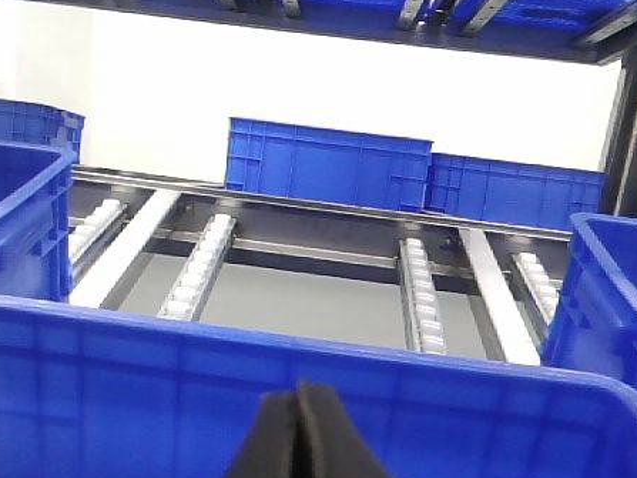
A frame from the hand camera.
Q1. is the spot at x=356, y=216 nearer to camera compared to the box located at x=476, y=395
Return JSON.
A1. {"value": false}

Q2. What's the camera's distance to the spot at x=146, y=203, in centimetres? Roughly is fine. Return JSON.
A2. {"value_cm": 101}

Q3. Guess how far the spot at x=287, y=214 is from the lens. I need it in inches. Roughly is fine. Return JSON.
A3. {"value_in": 40}

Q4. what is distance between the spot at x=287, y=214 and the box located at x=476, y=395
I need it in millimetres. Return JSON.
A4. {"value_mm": 622}

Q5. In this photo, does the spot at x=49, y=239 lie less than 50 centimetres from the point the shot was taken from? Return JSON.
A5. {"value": false}

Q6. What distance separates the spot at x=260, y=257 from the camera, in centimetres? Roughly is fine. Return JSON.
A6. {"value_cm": 102}

